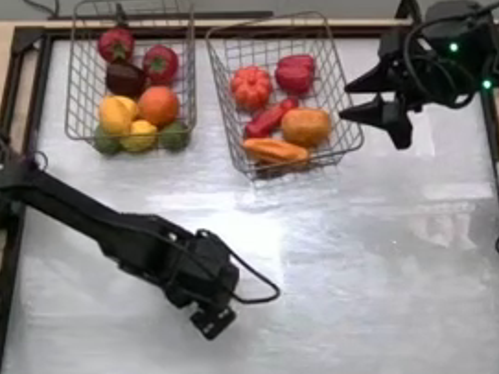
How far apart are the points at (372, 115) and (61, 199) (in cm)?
40.3
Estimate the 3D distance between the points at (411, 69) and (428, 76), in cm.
3.7
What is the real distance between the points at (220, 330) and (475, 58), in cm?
51.1
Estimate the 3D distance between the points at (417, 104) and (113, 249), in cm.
42.6
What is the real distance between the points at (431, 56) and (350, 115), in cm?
12.8
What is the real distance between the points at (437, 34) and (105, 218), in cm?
45.1
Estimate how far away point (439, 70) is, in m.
0.727
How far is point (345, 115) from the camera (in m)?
0.791
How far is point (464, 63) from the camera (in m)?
0.684
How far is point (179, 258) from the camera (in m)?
0.779
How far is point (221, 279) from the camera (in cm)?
77.4
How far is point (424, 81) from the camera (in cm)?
73.8
